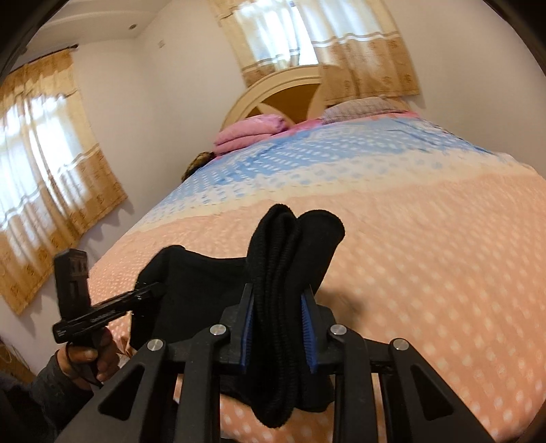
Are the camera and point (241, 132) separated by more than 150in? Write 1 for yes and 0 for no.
0
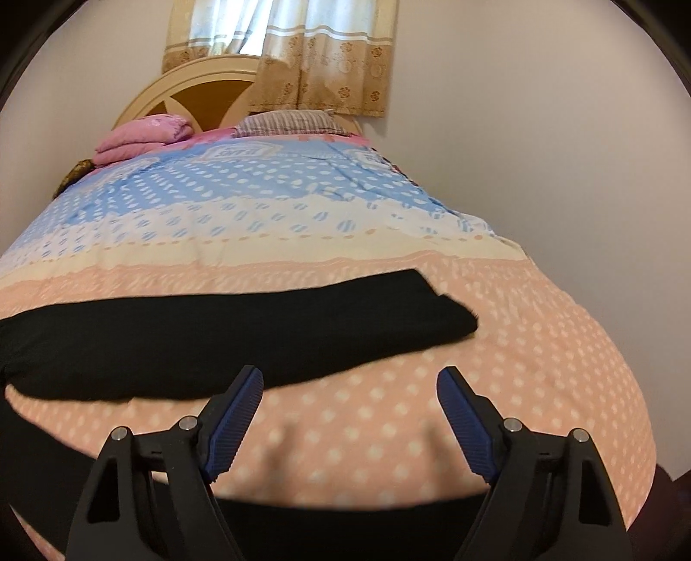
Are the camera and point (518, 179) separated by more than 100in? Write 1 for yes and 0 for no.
0
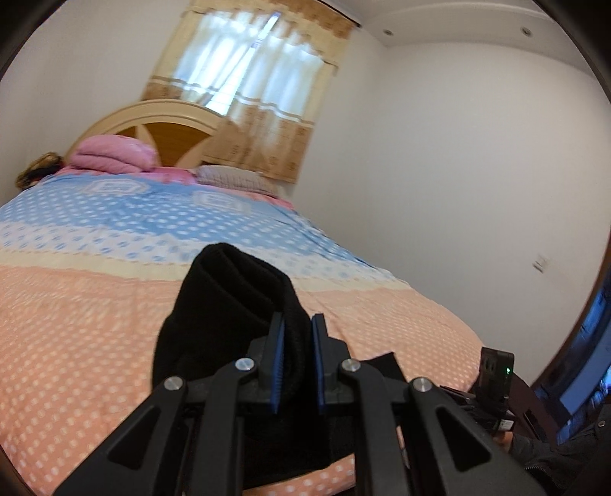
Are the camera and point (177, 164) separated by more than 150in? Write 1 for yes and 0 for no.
0
